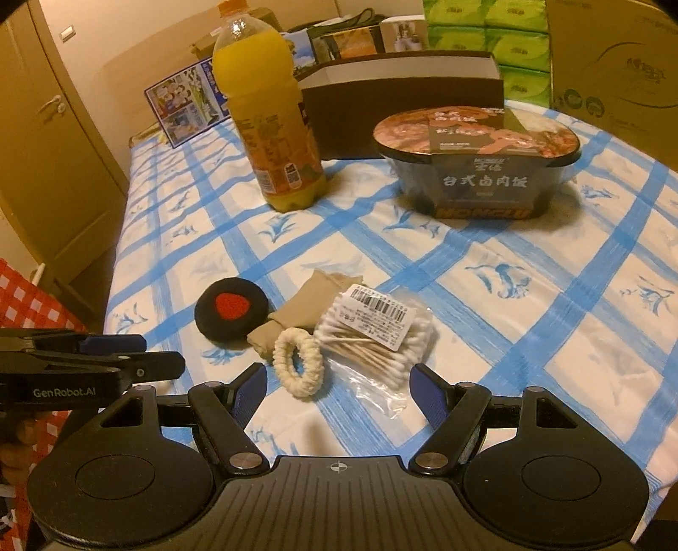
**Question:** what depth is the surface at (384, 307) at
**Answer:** 21.1 cm

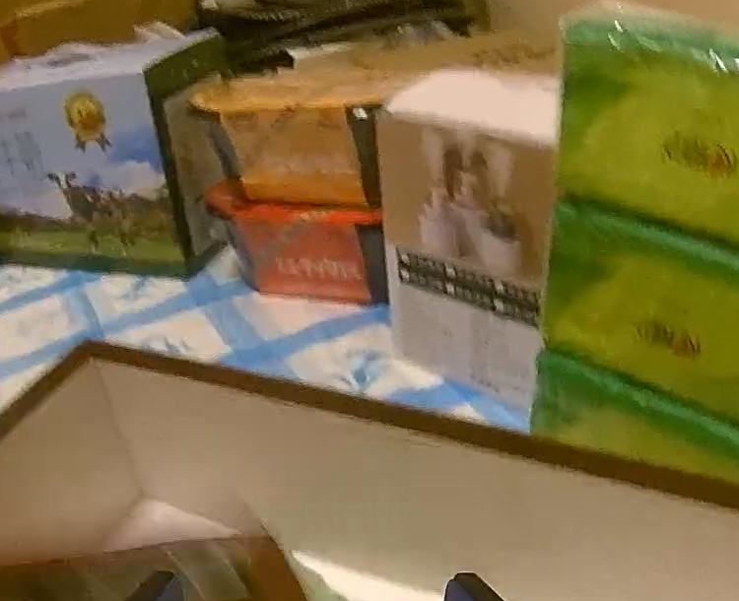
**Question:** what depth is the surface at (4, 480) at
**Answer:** 31.6 cm

